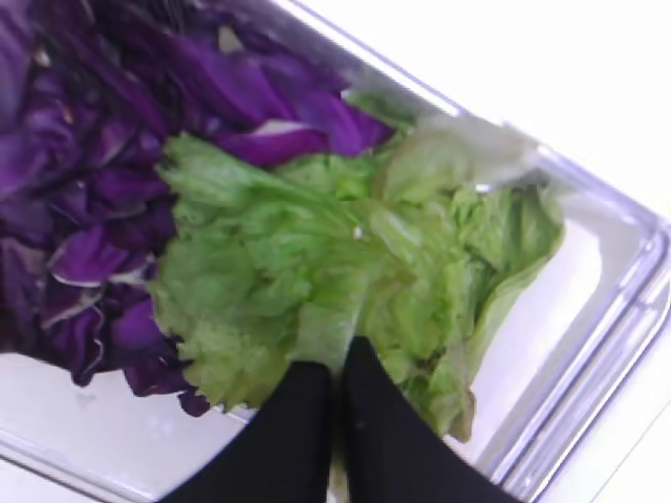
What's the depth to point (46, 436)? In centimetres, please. approx. 19.0 centimetres
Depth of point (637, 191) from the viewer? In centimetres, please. approx. 17.7 centimetres
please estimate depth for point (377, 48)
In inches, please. approx. 6.3 inches
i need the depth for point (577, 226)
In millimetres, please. approx. 178 millimetres
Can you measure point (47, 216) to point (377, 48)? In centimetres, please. approx. 11.2 centimetres
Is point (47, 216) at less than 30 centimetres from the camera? yes
